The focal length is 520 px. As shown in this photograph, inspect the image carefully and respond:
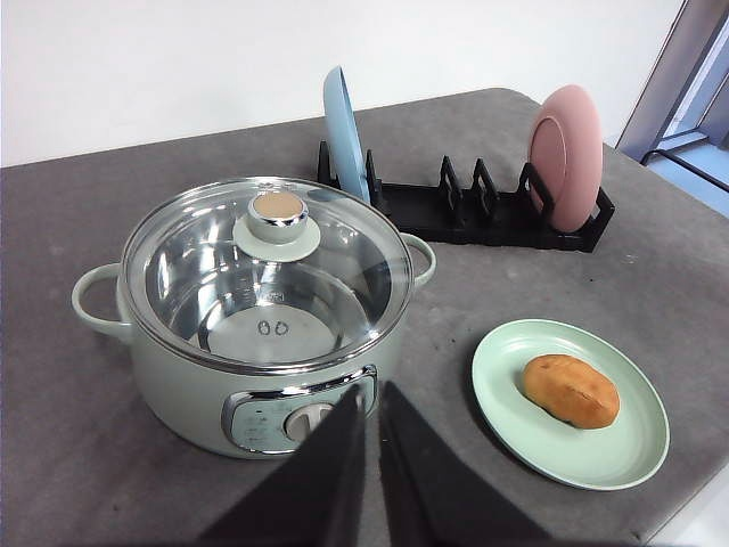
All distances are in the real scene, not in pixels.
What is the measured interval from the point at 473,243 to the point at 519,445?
1.039ft

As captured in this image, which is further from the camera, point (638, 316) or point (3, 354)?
point (638, 316)

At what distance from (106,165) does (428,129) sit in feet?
1.845

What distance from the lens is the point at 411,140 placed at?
0.952m

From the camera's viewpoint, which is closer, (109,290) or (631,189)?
(109,290)

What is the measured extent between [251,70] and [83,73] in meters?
0.244

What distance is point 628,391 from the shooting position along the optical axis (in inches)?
22.26

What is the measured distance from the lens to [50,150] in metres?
0.737

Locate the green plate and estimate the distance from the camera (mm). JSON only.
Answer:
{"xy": [570, 457], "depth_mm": 500}

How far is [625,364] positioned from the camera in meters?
0.583

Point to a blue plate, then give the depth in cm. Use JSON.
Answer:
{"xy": [344, 130], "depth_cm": 59.3}

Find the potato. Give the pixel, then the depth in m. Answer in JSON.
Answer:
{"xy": [570, 391], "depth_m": 0.503}

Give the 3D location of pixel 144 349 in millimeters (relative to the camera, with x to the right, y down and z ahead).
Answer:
(-176, 57, 389)

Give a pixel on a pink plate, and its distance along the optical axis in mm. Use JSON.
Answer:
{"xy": [566, 154], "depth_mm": 657}

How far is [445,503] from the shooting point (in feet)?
0.245

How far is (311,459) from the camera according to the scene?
0.288ft

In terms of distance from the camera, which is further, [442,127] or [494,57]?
[494,57]

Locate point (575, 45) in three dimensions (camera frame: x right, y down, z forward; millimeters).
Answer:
(487, -565, 1290)

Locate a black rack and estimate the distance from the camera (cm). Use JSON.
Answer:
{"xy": [478, 218], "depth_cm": 74.7}

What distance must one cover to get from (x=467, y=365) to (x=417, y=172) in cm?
40.3

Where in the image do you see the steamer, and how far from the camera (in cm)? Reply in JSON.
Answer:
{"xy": [263, 365], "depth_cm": 36.2}

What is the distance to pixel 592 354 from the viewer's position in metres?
0.598

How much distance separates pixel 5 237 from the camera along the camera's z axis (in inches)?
24.16
